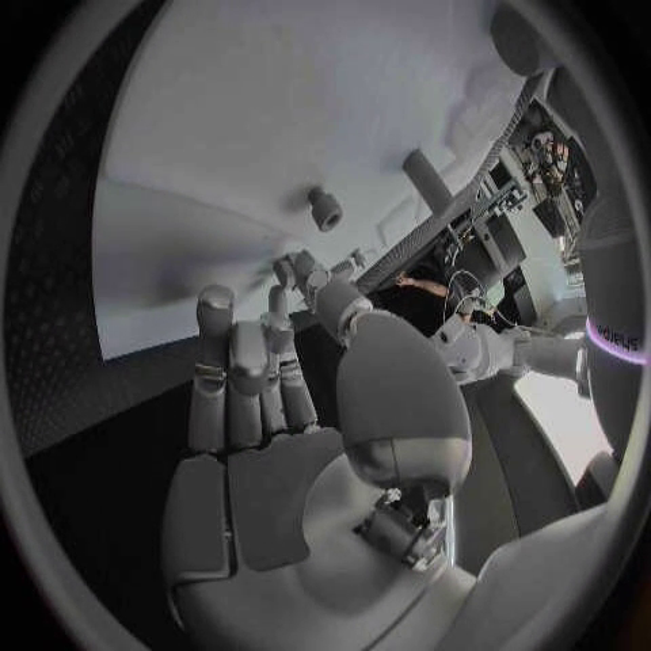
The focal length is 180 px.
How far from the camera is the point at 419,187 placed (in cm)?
9.1

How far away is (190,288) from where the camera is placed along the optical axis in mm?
90

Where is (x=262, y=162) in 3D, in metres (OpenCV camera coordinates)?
(-0.019, -0.044, 0.050)

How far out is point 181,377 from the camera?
20.0cm

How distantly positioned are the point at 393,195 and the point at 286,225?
106 millimetres

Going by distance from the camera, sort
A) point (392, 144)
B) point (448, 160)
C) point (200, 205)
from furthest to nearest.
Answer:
point (448, 160) > point (392, 144) > point (200, 205)

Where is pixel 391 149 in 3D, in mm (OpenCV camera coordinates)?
(39, -77, 77)

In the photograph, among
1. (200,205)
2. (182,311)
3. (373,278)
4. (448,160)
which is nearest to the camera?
(200,205)

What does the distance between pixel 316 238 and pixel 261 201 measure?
0.195ft

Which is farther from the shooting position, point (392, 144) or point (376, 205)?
point (376, 205)

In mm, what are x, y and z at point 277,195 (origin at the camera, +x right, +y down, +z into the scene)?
(-18, -43, 67)

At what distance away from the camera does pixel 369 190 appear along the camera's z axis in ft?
0.344

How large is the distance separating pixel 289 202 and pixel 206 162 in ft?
0.138

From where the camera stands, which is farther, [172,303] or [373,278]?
[373,278]

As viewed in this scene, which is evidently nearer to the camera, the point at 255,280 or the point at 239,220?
the point at 239,220

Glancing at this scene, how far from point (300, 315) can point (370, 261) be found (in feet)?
0.515

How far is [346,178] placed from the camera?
8.2 cm

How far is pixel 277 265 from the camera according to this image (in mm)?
132

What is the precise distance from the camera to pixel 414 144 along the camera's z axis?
81 mm

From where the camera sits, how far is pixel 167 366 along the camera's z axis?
6.03 inches

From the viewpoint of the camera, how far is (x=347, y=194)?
97 mm

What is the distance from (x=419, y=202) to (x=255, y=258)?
0.689ft

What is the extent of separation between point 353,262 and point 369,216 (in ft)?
0.369
